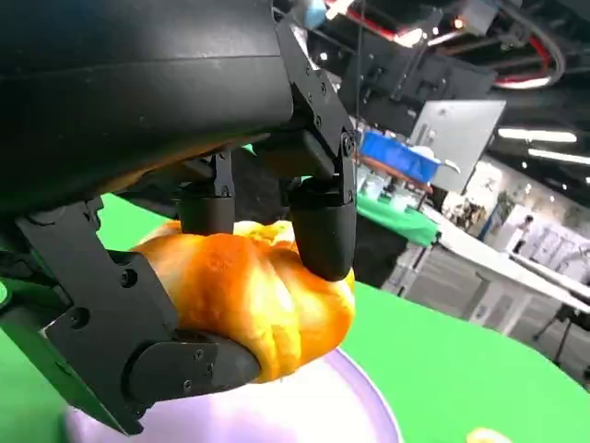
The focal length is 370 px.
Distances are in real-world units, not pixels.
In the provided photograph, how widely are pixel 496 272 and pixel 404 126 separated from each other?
4.453ft

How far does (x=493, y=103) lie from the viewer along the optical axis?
125.6 cm

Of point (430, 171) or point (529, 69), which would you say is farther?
point (529, 69)

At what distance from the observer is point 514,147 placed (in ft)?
18.391

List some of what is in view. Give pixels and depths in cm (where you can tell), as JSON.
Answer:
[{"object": "bread roll", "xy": [250, 295]}, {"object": "plate", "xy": [304, 410], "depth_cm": 24.1}]

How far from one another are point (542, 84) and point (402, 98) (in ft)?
13.192

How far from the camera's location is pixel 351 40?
17.514 ft

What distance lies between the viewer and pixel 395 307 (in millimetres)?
521

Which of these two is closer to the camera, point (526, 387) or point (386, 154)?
point (526, 387)

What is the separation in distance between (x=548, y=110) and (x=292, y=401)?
20.906 ft

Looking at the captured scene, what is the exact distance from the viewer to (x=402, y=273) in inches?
40.72

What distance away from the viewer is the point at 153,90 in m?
0.062

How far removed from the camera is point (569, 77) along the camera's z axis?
190.08 inches

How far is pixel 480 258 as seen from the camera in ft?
3.865

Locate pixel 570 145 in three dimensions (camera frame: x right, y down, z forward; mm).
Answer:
(4059, -1170, 5390)

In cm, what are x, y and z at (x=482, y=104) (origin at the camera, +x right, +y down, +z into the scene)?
(66.1, -42.9, 130.3)

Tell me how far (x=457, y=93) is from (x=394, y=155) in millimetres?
1365

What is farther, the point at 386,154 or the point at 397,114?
the point at 397,114
